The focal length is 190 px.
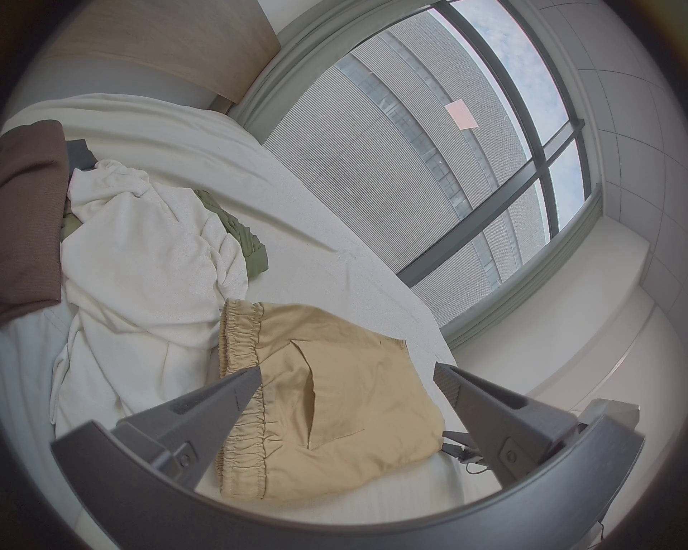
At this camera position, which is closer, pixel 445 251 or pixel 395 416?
pixel 395 416

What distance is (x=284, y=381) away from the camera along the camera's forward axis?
141 mm

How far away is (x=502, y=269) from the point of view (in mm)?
1415

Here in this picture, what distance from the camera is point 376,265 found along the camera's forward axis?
36.75 inches

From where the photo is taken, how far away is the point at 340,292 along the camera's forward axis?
1.416 ft

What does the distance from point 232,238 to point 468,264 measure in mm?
1667

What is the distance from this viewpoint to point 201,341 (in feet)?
0.405

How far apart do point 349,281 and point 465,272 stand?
1.367 meters

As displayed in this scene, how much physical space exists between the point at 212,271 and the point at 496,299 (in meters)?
1.936

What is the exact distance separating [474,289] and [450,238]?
25.94 inches

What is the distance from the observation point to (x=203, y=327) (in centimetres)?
13.0

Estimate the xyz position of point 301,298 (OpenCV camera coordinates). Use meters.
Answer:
(-0.072, 0.038, 0.305)

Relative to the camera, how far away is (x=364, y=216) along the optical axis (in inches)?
47.59

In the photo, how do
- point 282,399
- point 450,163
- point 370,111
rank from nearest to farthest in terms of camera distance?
point 282,399 < point 370,111 < point 450,163

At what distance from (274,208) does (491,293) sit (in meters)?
1.805

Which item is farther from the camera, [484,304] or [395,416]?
[484,304]

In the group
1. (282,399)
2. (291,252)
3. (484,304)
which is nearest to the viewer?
(282,399)

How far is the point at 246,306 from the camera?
143mm

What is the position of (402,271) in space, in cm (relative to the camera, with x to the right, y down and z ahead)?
(46.5, -3.9, 142.5)

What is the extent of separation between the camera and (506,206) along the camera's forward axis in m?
1.028

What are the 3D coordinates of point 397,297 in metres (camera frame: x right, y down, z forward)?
(0.245, 0.097, 0.835)

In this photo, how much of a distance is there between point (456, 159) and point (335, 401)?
57.40 inches

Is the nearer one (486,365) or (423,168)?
(423,168)
